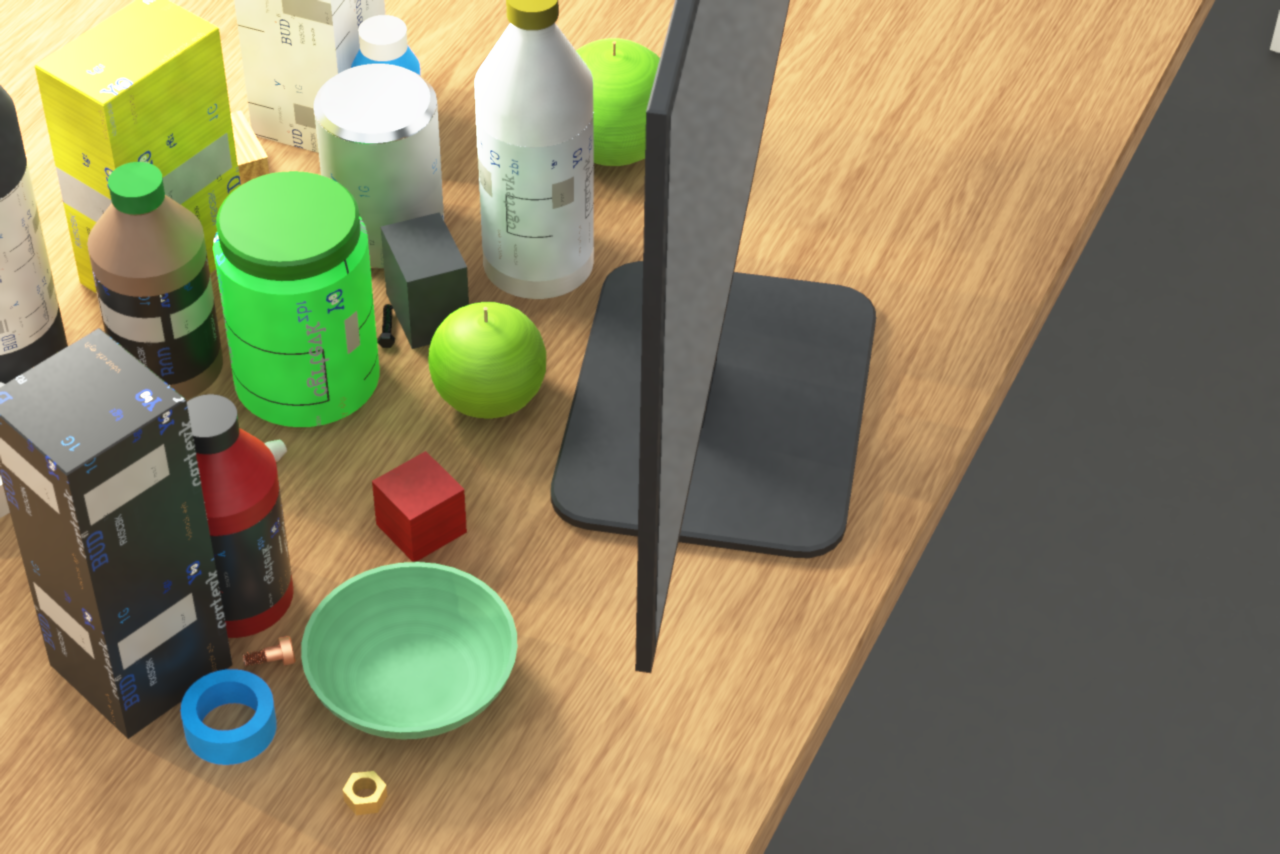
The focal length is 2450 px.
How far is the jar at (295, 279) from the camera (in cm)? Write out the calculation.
Physical span ≈ 14.9 cm
Edges: (280, 172), (316, 425)
Apparent span = sqrt((316 - 280)^2 + (425 - 172)^2) = 256 px
Distance = focal length * physical span / apparent span = 2450 * 14.9 / 256 = 142.6 cm
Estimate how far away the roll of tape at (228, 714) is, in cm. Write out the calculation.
Physical span ≈ 5.1 cm
Edges: (221, 670), (236, 763)
Apparent span = sqrt((236 - 221)^2 + (763 - 670)^2) = 94 px
Distance = focal length * physical span / apparent span = 2450 * 5.1 / 94 = 132.9 cm
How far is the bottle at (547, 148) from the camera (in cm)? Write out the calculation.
Physical span ≈ 6.8 cm
Edges: (478, 150), (593, 147)
Apparent span = sqrt((593 - 478)^2 + (150 - 147)^2) = 115 px
Distance = focal length * physical span / apparent span = 2450 * 6.8 / 115 = 144.9 cm
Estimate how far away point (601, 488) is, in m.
1.40
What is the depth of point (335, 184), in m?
1.39
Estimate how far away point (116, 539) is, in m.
1.19
